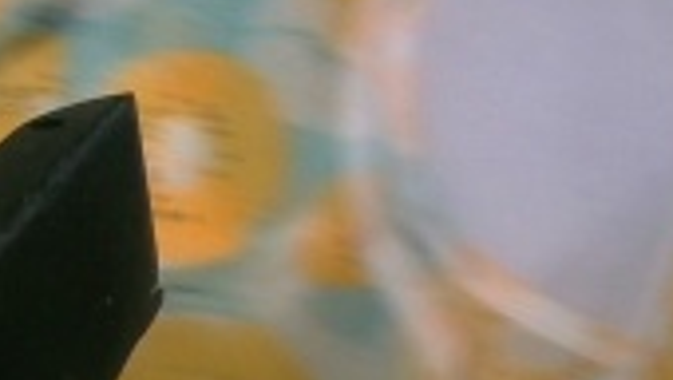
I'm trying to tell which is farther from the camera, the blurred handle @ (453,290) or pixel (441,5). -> pixel (441,5)
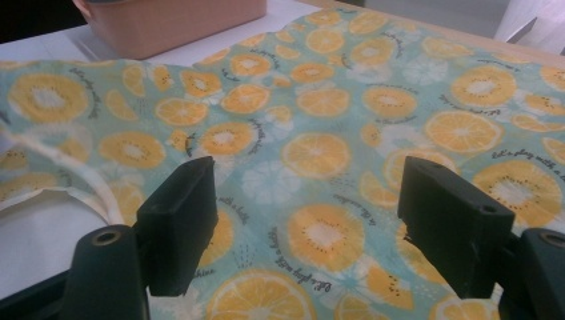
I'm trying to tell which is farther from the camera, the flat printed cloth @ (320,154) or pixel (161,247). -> flat printed cloth @ (320,154)
